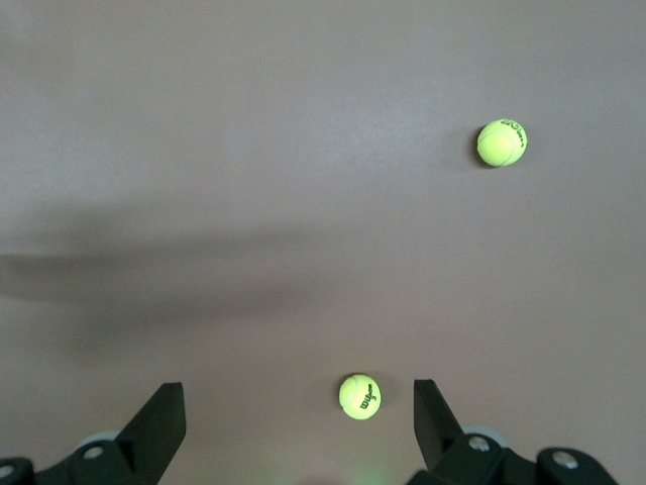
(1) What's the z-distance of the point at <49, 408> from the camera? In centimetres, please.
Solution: 68.7 cm
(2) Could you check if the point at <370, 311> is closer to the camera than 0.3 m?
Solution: no
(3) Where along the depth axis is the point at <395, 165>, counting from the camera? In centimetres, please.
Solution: 61.2 cm
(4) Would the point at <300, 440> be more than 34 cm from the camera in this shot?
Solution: yes
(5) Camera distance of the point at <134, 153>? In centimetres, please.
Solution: 60.8 cm
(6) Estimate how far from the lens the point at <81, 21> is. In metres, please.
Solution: 0.573 m
